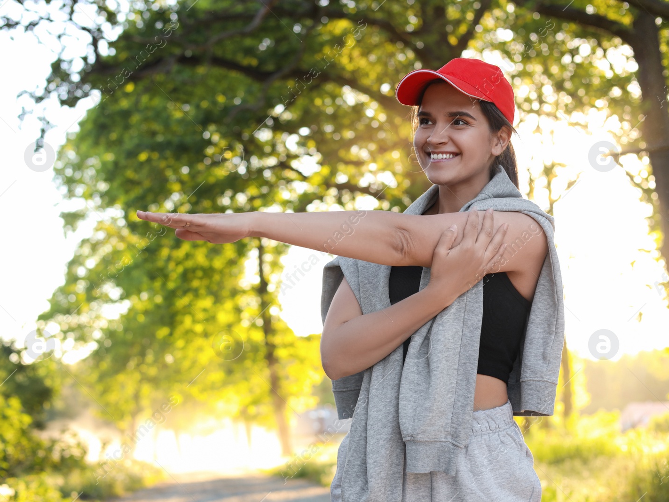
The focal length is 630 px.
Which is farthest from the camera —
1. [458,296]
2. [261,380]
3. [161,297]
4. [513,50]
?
[261,380]

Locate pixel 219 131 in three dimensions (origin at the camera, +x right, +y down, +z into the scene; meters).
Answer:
(-1.95, -2.03, 10.65)

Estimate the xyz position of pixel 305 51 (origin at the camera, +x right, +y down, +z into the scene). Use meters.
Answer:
(-0.50, -3.39, 10.73)

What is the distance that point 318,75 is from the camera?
10.9m

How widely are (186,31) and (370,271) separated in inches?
328

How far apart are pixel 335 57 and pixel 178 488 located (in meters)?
11.6

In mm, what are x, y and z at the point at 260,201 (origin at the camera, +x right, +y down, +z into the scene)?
(-1443, -964, 12278)

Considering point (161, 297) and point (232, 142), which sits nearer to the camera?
point (232, 142)

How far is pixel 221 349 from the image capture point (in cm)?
2129

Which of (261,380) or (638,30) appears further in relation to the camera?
(261,380)

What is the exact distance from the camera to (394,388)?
167 centimetres

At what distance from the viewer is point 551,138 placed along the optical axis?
10.2 meters

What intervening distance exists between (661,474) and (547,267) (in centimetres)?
537

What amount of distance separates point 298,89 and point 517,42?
12.3ft

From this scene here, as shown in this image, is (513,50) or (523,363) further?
(513,50)

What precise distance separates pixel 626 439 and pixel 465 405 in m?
9.11

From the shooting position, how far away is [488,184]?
184 cm

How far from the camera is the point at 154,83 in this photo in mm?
10139

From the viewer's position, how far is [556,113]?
8.90m

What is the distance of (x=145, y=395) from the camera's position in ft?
97.6

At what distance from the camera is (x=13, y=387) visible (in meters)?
17.5

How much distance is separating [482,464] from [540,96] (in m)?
8.76

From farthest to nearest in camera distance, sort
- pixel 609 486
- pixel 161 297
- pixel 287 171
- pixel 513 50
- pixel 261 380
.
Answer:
pixel 261 380 > pixel 161 297 > pixel 287 171 > pixel 513 50 > pixel 609 486
